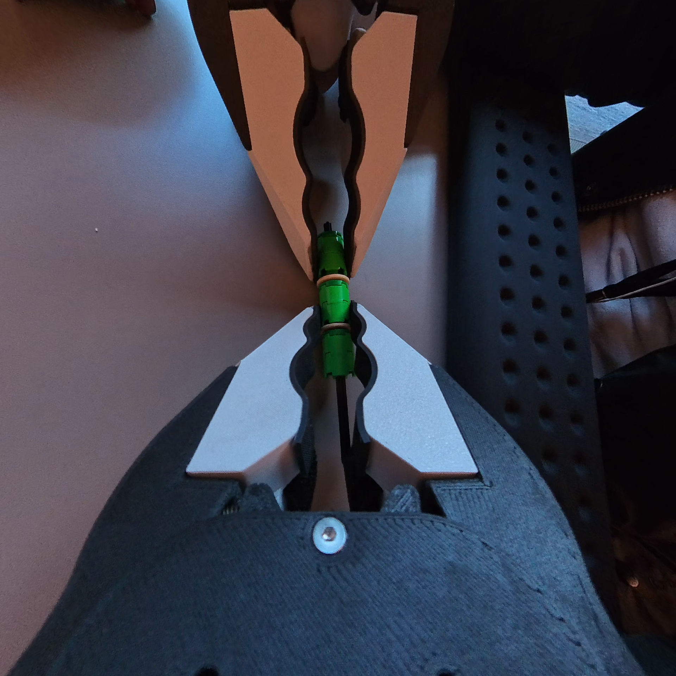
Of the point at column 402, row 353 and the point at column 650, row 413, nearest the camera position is the point at column 402, row 353.
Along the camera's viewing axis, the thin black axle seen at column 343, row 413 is 139 millimetres out.
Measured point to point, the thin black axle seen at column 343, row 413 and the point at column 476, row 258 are 121 millimetres apart.
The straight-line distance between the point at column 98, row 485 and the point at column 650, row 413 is 315 millimetres.
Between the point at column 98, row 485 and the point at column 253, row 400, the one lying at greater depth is the point at column 98, row 485.
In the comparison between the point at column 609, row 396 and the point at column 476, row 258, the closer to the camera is the point at column 476, row 258.
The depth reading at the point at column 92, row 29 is 158 millimetres.
